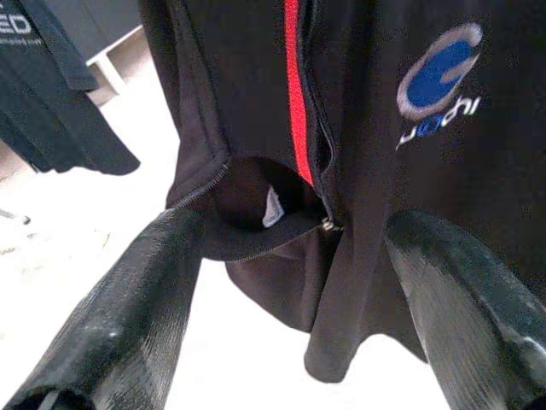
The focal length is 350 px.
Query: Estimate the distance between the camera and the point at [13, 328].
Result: 34 in.
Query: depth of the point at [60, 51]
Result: 25 in.
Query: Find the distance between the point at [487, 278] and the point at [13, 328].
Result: 44 in.
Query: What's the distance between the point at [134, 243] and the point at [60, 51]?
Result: 29 in.
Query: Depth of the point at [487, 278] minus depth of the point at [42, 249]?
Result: -37 in.
